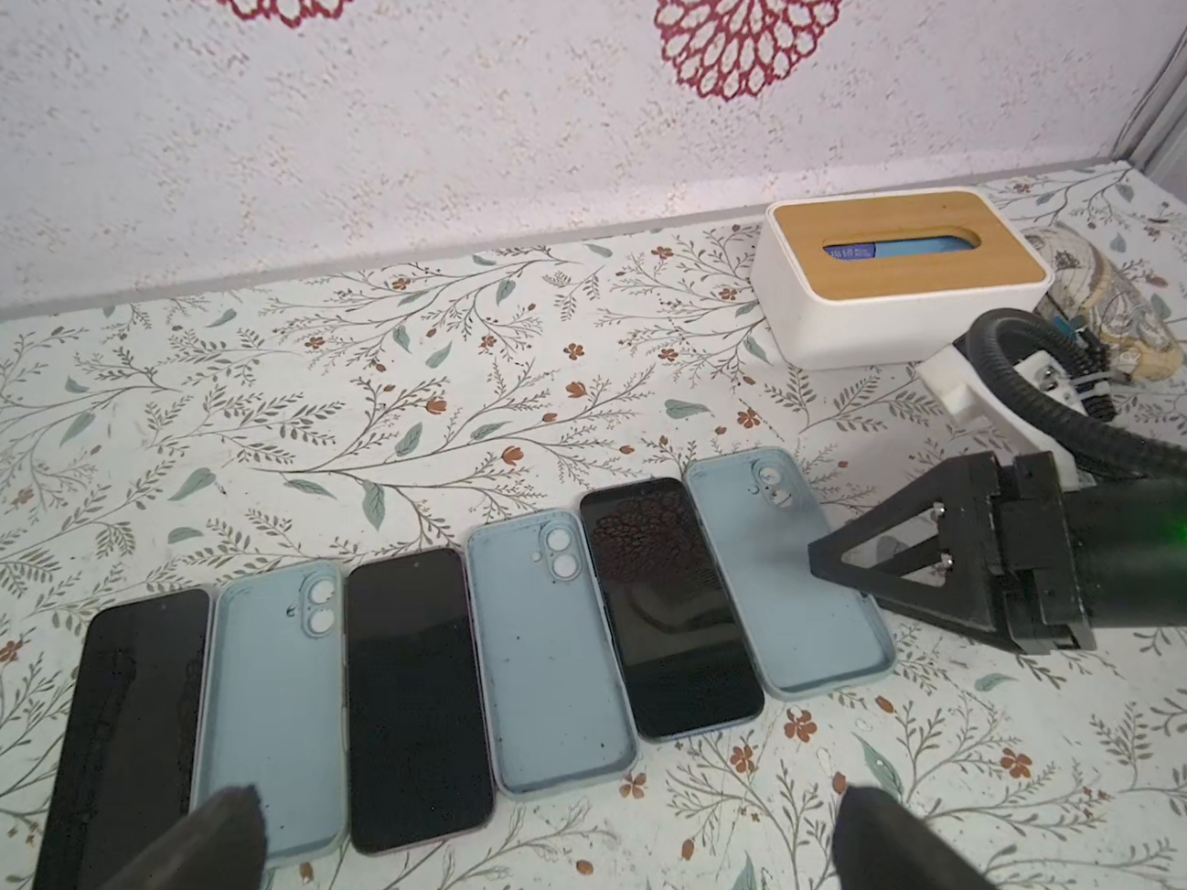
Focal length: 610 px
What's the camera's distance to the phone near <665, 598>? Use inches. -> It's about 14.0 in away.
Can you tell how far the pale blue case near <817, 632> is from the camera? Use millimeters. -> I'd estimate 346 mm.
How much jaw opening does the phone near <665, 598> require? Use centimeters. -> Looks like 7.0 cm.
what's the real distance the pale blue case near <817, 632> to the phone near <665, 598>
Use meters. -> Around 0.086 m, point to point.
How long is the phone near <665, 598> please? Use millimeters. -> Maybe 145 mm.
